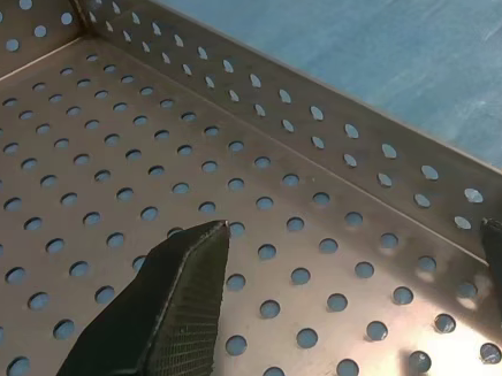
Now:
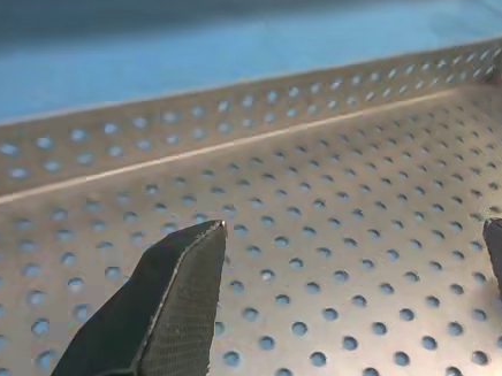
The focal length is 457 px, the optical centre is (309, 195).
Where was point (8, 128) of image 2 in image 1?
out of view
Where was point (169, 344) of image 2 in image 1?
on the gripper
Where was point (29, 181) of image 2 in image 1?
out of view
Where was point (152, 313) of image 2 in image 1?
on the gripper
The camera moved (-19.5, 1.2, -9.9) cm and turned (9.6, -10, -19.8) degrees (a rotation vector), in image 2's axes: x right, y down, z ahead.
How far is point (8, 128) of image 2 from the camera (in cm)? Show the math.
Match in image 1: out of view, so can't triangulate
Estimated depth ≈ 21.1 cm
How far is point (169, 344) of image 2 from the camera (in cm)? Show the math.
Match in image 1: it moves with the camera, so can't triangulate
Estimated depth ≈ 6.7 cm
